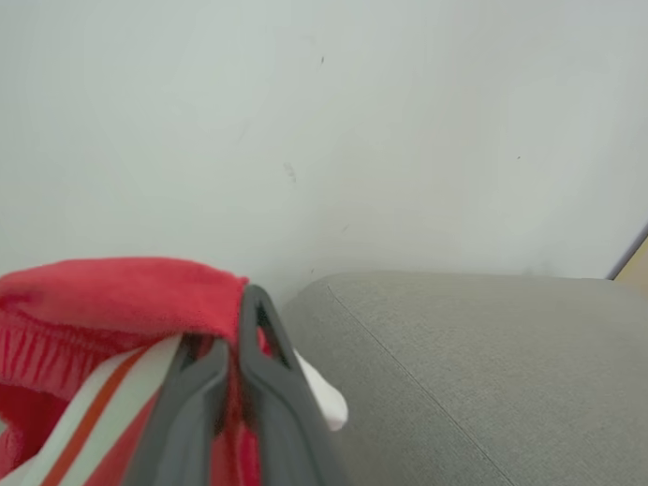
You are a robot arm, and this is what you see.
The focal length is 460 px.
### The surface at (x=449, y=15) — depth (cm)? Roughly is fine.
74 centimeters

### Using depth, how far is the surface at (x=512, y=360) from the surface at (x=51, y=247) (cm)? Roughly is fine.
60 centimeters

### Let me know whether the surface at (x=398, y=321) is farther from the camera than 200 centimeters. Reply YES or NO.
NO

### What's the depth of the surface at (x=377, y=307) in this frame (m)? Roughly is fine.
0.64 meters

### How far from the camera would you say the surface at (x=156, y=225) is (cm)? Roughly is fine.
62 centimeters

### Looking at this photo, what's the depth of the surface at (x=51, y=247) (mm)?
542 millimeters

